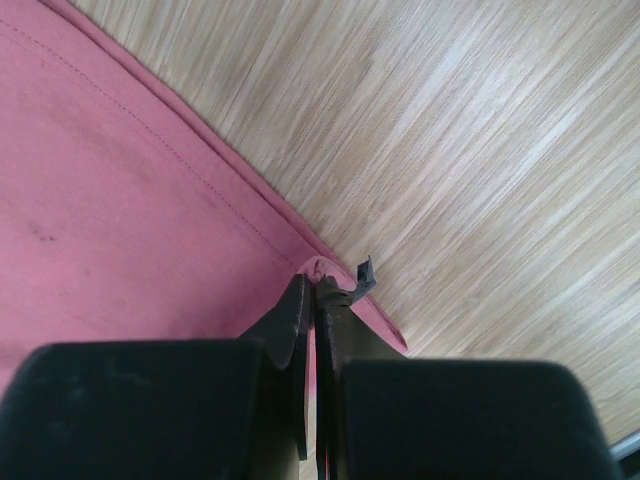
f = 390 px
The point at column 418, row 208 is at a depth of 17.9 cm.
Weighing the point at column 144, row 300 against the point at column 371, row 140 for camera distance, the nearer is the point at column 371, row 140.
Measured from the camera, the point at column 464, row 288 is 19.5 cm away.
The z-distance from the camera to the point at column 531, row 14 is 14.2 cm.
The scene depth at the point at column 592, row 343 is 20.2 cm.
From where the picture was taken, the point at column 587, row 224 is about 17.4 cm away.
